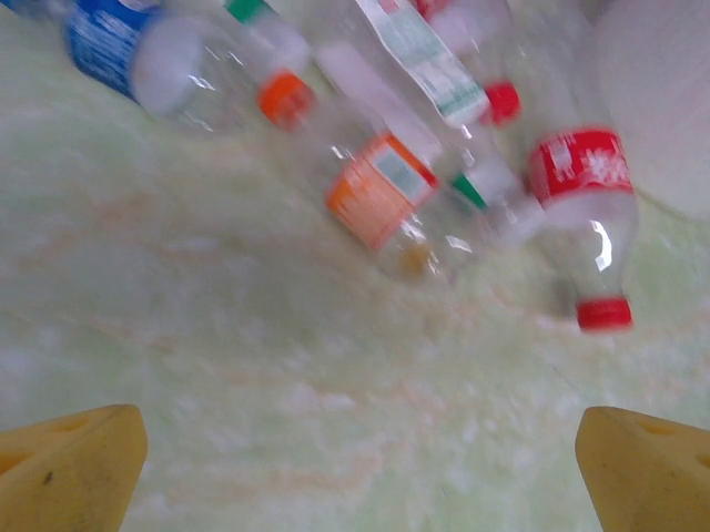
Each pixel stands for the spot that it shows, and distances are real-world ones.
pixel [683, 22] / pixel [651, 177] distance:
0.11 meters
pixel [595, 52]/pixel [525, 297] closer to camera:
pixel [525, 297]
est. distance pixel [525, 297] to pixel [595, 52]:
0.22 meters
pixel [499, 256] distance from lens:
0.30 meters
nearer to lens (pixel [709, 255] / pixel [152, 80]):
pixel [152, 80]
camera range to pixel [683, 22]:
0.28 meters
